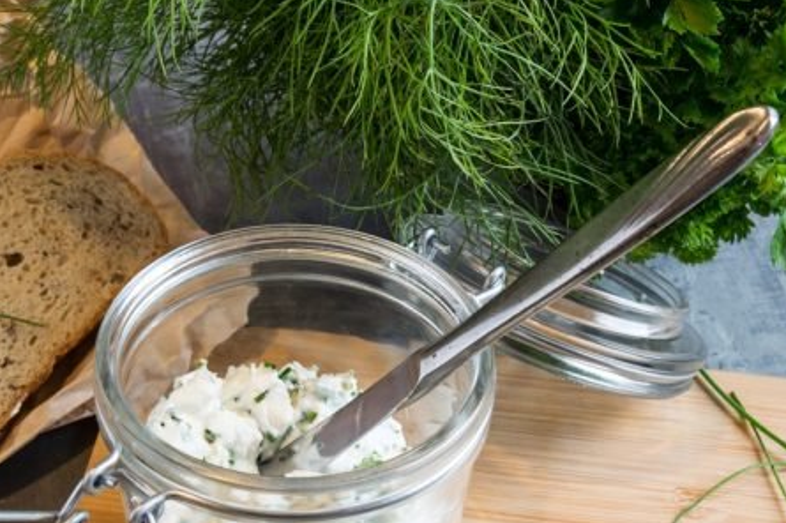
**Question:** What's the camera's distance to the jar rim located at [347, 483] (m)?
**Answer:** 0.365 m.

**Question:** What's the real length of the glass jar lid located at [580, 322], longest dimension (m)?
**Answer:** 0.085 m.

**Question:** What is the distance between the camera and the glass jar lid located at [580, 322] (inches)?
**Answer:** 18.5 in.

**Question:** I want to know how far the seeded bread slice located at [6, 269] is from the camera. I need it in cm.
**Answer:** 51.2 cm.

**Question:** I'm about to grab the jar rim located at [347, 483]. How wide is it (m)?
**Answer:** 0.090 m.

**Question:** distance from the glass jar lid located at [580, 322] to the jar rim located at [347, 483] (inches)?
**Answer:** 5.1 in.

